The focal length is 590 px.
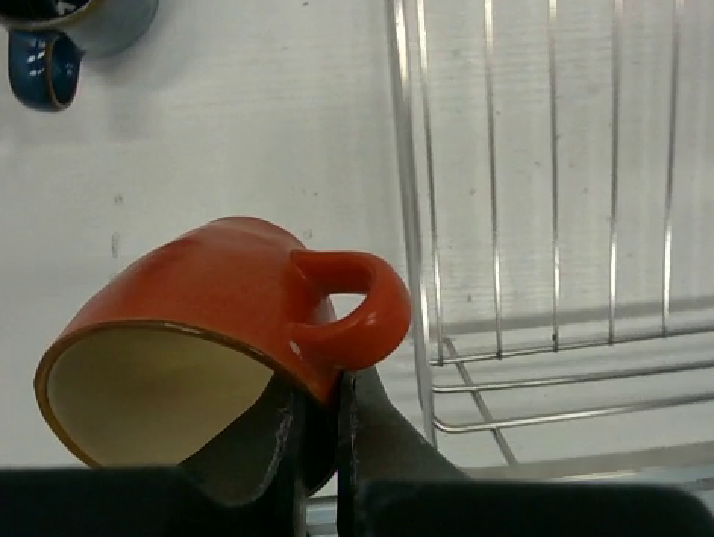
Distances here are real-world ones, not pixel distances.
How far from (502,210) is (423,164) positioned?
0.156 feet

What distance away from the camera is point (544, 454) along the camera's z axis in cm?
33.5

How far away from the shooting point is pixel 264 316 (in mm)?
114

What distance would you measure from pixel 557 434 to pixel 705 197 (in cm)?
15.2

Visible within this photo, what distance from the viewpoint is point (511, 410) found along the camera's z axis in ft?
1.076

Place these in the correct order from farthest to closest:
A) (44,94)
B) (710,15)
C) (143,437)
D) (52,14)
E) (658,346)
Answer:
(658,346), (710,15), (52,14), (44,94), (143,437)

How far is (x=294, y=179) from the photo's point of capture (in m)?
0.293

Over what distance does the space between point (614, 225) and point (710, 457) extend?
0.160 metres

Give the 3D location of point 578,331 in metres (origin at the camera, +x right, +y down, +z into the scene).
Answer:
(0.122, 0.035, 0.323)

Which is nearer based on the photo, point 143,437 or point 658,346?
point 143,437

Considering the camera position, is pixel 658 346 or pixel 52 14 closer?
pixel 52 14

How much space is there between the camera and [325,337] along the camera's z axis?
0.114 m

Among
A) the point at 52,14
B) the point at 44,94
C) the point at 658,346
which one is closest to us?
the point at 44,94

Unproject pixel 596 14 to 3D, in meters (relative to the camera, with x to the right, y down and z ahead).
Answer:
(0.117, -0.124, 0.292)

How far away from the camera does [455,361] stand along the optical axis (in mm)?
319

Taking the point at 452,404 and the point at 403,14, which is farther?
the point at 452,404

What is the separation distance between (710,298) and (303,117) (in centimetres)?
24.4

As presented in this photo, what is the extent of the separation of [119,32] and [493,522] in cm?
25.8

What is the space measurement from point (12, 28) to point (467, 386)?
0.852 ft

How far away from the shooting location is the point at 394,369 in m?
0.316

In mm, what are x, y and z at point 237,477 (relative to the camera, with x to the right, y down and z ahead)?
(-16, 28, 79)

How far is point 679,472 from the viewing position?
0.347 meters

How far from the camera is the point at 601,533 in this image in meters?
0.033
